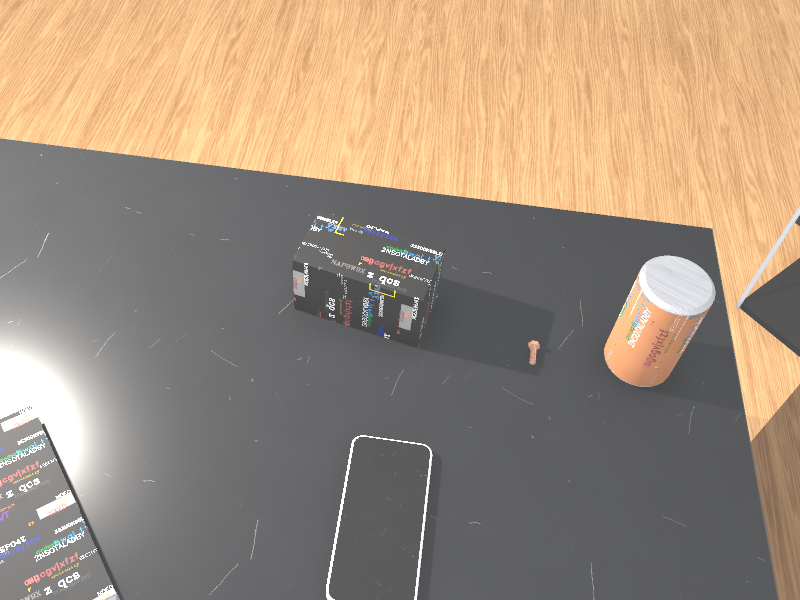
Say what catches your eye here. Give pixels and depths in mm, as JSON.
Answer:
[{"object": "box", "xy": [367, 278], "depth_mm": 751}]

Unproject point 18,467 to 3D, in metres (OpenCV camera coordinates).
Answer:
(-0.312, 0.137, 0.678)

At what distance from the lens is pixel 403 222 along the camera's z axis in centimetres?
90.0

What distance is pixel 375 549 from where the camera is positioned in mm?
666

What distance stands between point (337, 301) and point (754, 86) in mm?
2029

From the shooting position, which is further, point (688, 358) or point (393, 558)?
point (688, 358)

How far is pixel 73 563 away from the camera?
2.079 ft

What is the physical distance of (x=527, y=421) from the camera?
0.759 metres

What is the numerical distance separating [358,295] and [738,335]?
1317 millimetres

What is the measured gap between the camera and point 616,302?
0.853m

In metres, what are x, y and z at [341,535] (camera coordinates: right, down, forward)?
(-0.047, 0.190, 0.671)

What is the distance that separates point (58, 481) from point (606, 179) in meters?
1.698

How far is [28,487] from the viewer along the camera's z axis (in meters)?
0.668

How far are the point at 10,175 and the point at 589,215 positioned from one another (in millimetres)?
636

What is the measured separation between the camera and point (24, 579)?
624 millimetres

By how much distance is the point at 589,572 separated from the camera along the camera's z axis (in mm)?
676

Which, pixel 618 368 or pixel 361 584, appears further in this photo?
pixel 618 368

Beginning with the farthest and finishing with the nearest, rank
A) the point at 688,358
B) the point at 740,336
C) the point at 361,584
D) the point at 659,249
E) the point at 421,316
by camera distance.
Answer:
the point at 740,336, the point at 659,249, the point at 688,358, the point at 421,316, the point at 361,584
